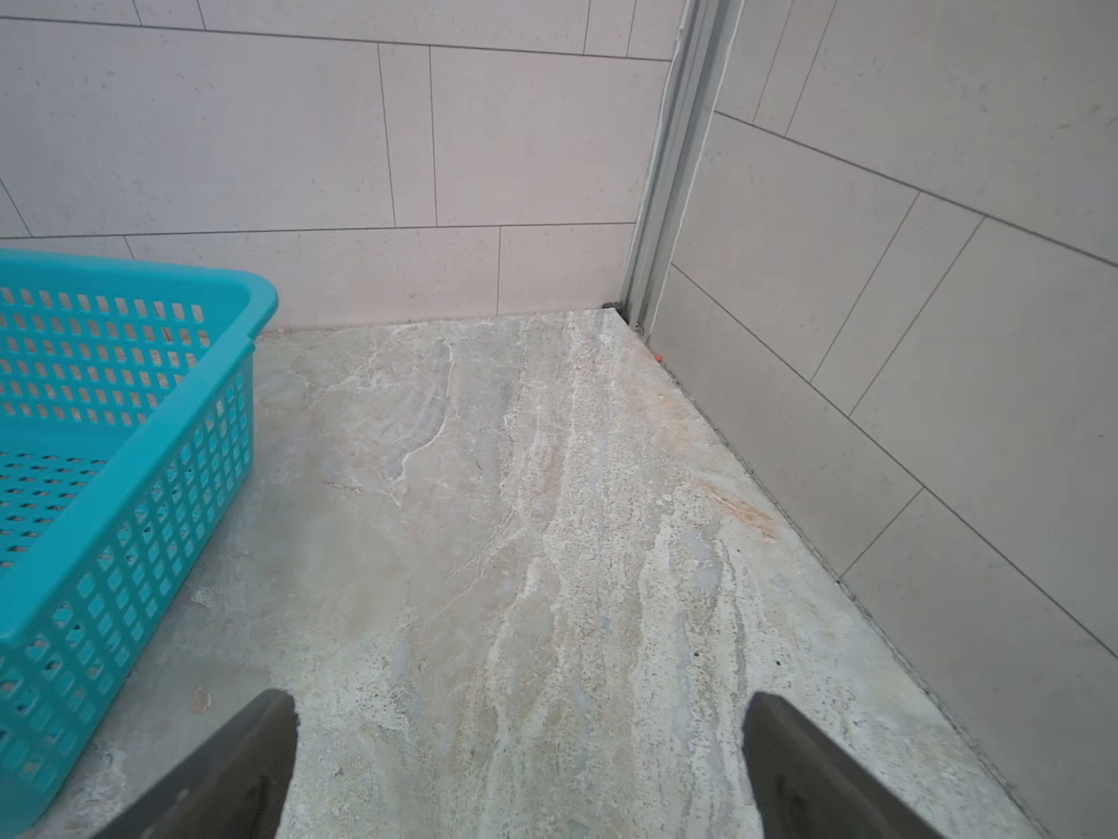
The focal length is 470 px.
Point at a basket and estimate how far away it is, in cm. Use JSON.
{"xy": [61, 374], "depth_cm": 29.8}
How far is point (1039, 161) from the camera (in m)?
0.21
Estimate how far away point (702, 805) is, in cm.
19.7
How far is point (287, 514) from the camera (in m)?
0.29
